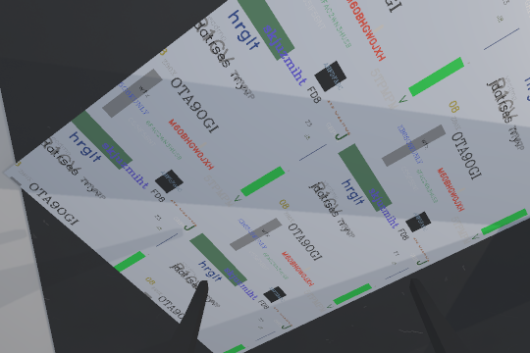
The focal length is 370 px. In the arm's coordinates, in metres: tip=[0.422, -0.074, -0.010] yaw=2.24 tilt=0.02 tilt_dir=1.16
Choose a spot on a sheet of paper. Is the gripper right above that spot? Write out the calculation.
Sheet of paper: at (317, 153)
Where the gripper would land: (298, 177)
Error right in the image ≈ 0.011 m
Error up in the image ≈ 0.016 m
Image right, in the arm's axes = (cos(yaw), sin(yaw)) = (cos(2.24), sin(2.24)) = (-0.620, 0.784)
Image up, in the arm's axes = (-sin(yaw), cos(yaw)) = (-0.784, -0.620)
Move = error right × image right + error up × image up = 0.011 × (-0.620, 0.784) + 0.016 × (-0.784, -0.620) = (-0.019, -0.001) m
Goal = tip + move = (0.422, -0.074) + (-0.019, -0.001) = (0.403, -0.075) m
Length of the move = √((-0.019)² + (-0.001)²) = 0.019 m
Lined up (within 0.02 m)? 0.019 < 0.02, so yes
